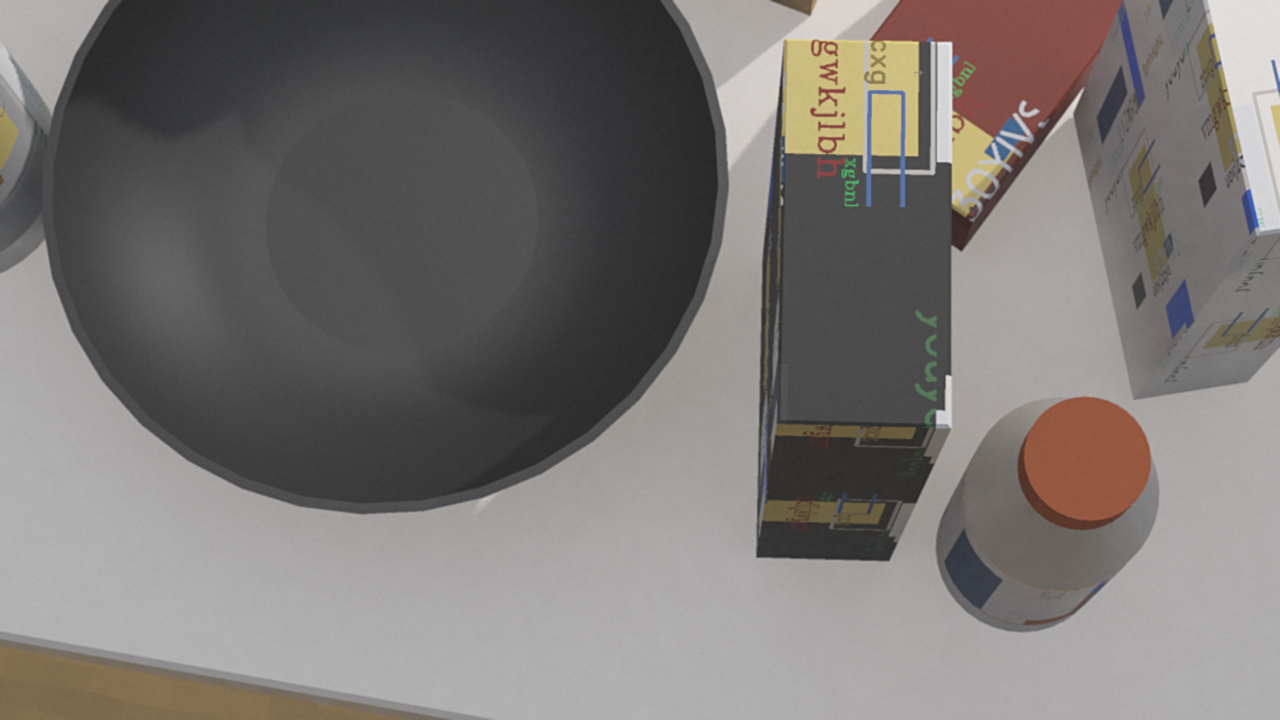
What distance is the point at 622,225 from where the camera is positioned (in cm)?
72.4

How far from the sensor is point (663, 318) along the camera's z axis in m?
0.695

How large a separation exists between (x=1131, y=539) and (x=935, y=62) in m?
0.135

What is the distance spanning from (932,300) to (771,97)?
210 millimetres

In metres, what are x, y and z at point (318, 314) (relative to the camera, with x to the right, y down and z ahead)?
(-0.094, -0.013, 0.729)

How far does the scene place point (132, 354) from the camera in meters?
0.696

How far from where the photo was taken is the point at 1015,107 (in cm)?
71.1

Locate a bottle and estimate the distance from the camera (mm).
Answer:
[1047,512], 593 mm

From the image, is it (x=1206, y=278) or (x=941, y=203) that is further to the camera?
(x=1206, y=278)

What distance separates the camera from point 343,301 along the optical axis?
73.0cm

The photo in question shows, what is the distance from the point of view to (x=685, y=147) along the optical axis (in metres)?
0.710

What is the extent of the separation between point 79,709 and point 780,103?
889mm

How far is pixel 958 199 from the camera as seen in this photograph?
2.313 ft

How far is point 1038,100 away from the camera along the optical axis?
2.335ft

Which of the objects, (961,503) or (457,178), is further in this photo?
(457,178)

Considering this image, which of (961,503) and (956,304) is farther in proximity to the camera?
(956,304)

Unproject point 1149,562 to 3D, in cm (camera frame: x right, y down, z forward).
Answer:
(14.5, 5.8, 71.0)

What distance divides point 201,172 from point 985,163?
0.229 m
